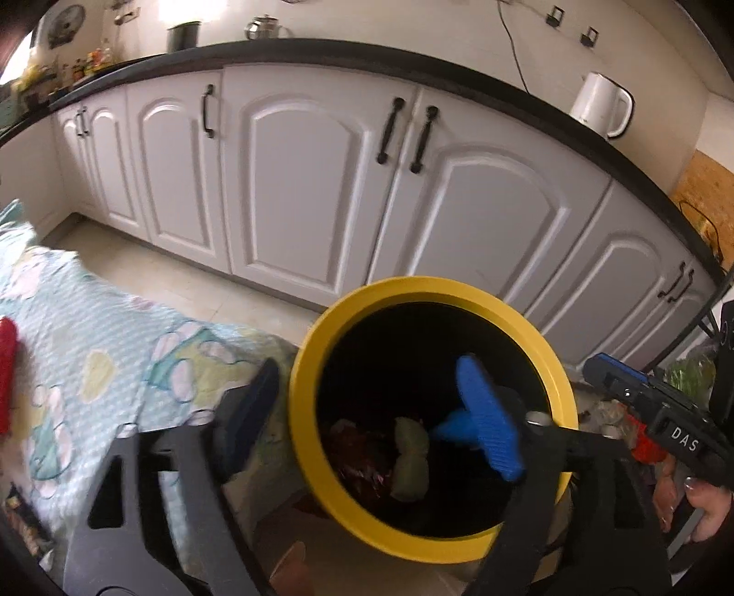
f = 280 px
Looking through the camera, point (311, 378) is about 20.2 centimeters away.
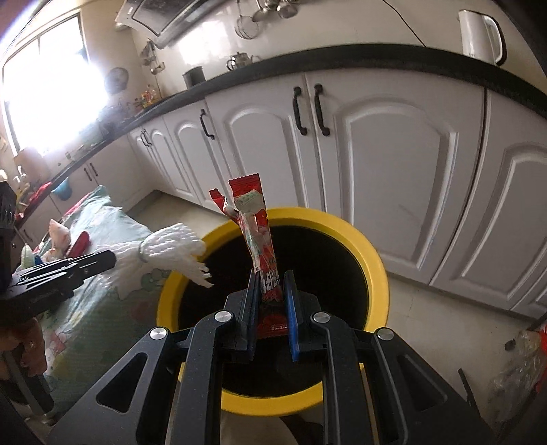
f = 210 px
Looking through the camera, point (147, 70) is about 145.1 centimeters away.
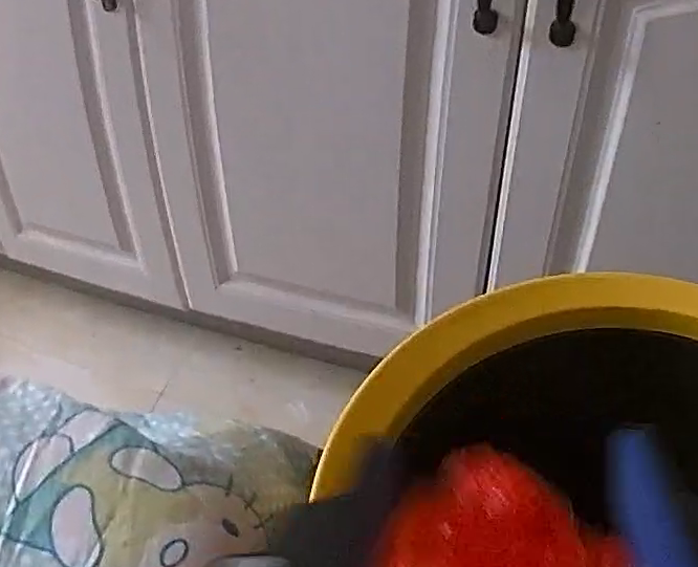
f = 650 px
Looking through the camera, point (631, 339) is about 29.3 centimeters away.
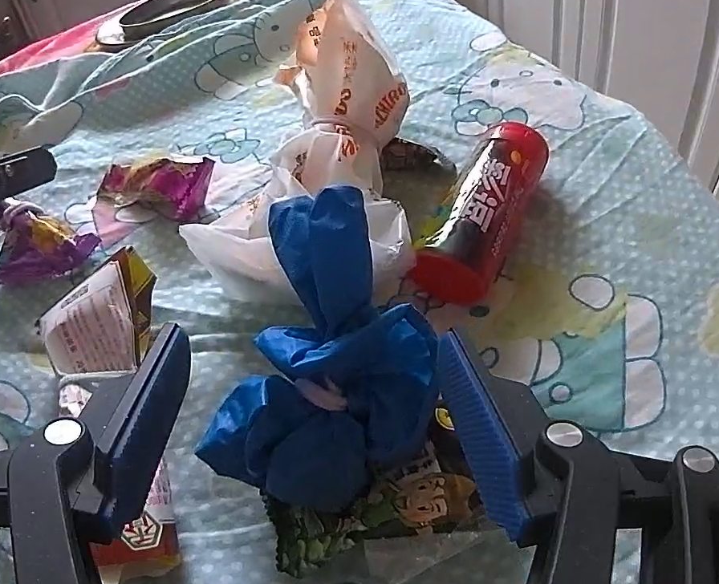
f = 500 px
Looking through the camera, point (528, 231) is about 20.9 centimeters away.
